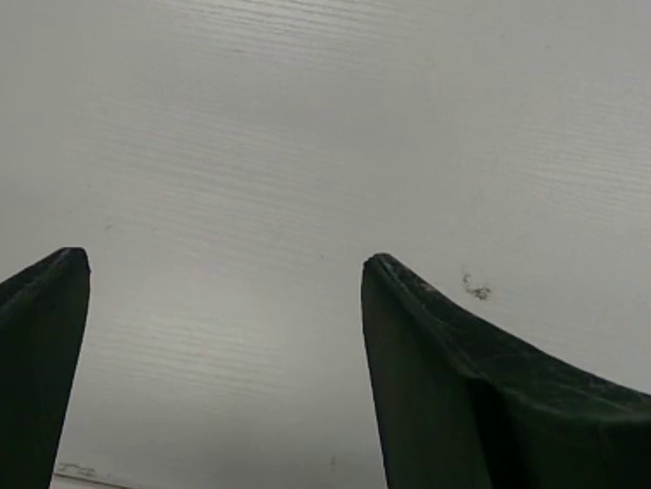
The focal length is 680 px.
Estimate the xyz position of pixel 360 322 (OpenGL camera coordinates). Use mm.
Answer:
(17, -39, -355)

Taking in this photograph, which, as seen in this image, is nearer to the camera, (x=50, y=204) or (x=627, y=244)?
(x=50, y=204)

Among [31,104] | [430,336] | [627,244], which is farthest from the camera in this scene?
[627,244]

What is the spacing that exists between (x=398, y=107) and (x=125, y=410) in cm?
20.9

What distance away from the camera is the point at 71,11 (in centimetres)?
32.0

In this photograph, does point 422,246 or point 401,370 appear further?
point 422,246

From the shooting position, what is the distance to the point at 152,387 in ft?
1.140

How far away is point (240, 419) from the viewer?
0.354 meters

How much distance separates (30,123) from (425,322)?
285mm

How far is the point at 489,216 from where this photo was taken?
35.5 centimetres

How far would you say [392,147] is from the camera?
0.346 meters

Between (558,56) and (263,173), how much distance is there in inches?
6.33

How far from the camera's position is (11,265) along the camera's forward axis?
0.332 metres

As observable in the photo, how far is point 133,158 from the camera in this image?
1.091ft

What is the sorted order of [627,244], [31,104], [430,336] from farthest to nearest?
[627,244]
[31,104]
[430,336]

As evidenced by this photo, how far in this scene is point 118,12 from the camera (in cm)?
32.3

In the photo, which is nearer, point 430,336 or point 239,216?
point 430,336

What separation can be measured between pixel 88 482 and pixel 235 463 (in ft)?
0.254

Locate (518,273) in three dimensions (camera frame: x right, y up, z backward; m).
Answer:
(0.097, -0.014, -0.360)

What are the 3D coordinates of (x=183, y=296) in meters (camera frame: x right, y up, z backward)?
(-0.073, -0.026, -0.344)

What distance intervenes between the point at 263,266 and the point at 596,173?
176 millimetres

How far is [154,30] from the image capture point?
1.069ft

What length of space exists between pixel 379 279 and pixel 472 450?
0.053 m
